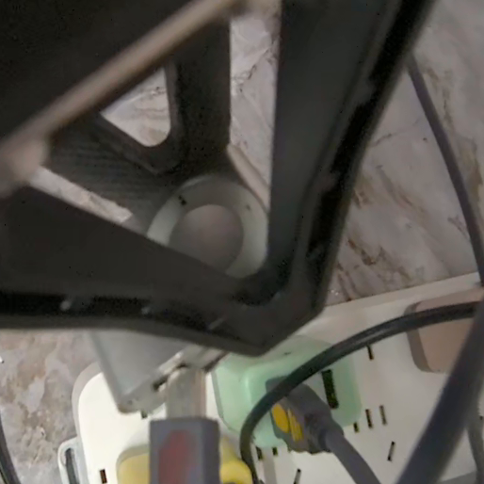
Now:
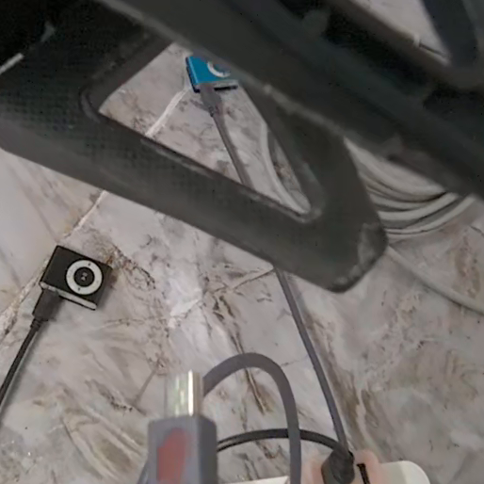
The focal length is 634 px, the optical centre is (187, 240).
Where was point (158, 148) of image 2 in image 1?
moved
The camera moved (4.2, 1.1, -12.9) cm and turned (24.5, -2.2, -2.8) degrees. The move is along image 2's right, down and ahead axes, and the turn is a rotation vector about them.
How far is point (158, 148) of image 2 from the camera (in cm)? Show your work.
Match in image 1: it moved, so can't triangulate
Depth by eye ≈ 11.5 cm
